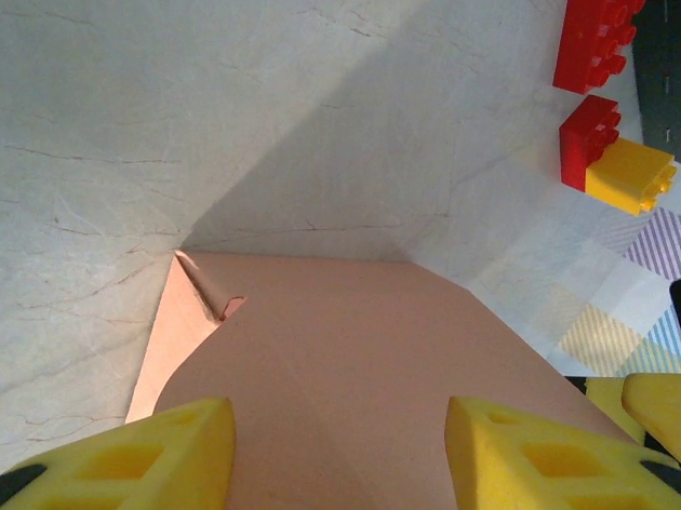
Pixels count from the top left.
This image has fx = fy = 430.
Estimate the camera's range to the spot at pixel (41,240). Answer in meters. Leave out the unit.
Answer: 0.121
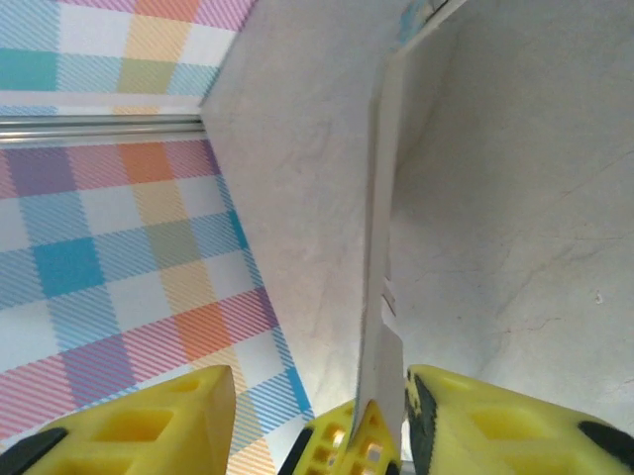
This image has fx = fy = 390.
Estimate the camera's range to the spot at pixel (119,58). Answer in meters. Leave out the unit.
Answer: 0.606
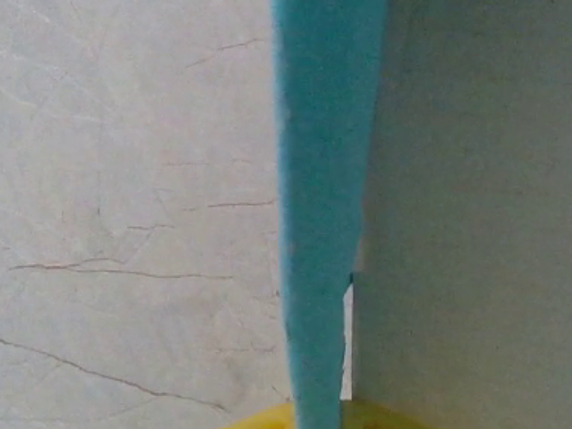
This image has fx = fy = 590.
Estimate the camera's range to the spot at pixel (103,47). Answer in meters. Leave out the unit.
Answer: 0.132
